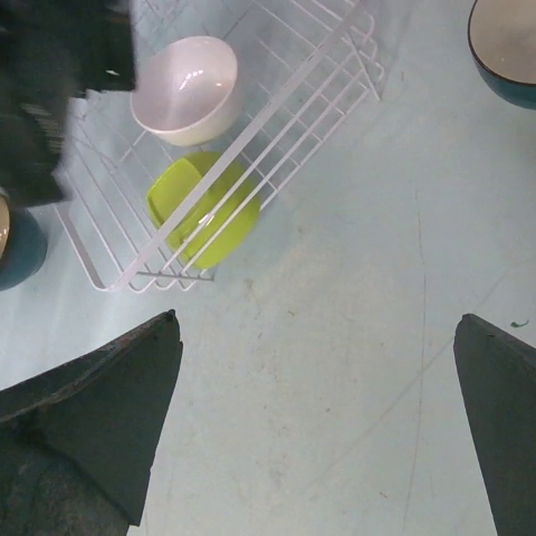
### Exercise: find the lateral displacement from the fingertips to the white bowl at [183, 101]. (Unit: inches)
left by 5.3

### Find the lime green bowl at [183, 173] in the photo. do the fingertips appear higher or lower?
lower

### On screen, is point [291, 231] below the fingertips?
no

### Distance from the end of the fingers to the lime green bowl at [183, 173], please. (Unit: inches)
12.6

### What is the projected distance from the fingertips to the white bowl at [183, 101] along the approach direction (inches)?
13.9

